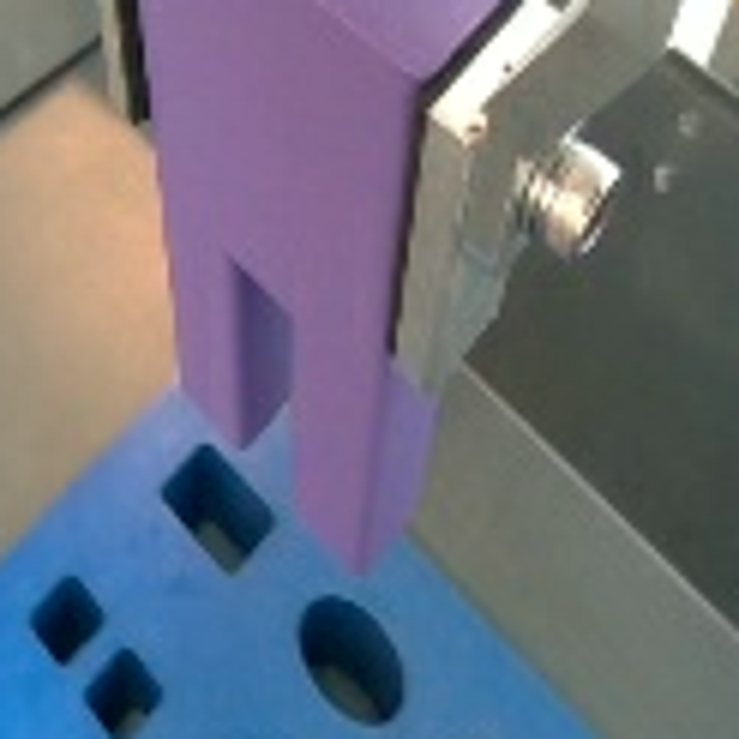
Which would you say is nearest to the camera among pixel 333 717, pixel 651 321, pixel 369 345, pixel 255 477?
pixel 369 345

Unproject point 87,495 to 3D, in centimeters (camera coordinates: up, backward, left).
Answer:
(-3.8, -36.9, 11.4)

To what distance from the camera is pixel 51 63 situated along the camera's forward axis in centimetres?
54.9

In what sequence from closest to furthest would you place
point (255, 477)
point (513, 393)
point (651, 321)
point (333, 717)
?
point (333, 717) < point (255, 477) < point (651, 321) < point (513, 393)

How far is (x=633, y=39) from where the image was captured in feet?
0.347

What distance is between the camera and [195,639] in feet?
1.139

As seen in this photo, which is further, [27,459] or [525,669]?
[27,459]

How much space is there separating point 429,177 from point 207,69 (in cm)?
3.9

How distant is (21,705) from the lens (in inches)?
12.84

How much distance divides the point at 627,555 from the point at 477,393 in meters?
0.090

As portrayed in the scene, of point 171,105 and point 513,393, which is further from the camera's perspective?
point 513,393

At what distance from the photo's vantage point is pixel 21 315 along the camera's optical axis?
1.527 ft

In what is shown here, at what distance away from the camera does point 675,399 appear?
1.369 feet

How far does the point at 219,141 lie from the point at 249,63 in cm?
1.6

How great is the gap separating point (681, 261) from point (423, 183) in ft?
0.986

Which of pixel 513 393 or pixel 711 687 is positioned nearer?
pixel 711 687

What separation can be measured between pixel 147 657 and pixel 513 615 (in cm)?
16.8

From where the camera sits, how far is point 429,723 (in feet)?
1.132

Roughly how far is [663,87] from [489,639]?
171 mm

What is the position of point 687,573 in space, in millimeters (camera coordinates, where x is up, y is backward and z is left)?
(-69, -443, -142)

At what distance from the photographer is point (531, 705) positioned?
35.4 centimetres

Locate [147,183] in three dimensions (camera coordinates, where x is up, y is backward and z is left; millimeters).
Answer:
(79, -518, 125)

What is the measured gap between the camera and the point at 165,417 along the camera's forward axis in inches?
15.36
